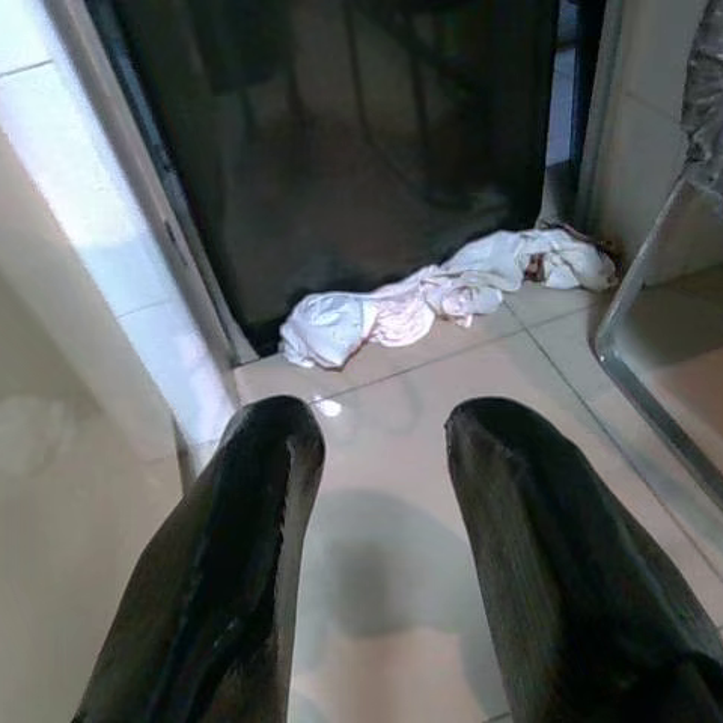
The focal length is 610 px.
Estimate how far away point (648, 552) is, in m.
0.06
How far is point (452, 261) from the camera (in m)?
1.04
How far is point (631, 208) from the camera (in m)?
1.01
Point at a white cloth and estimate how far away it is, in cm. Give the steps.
Location: (327, 324)
Edges: (282, 340), (594, 247)
Span in the image = √((594 − 282)² + (340 − 247)²) = 326 px
Real span ≈ 53.8 cm
Distance = focal length × real span ÷ span in the image = 610 × 53.8 ÷ 326 = 100.7 cm
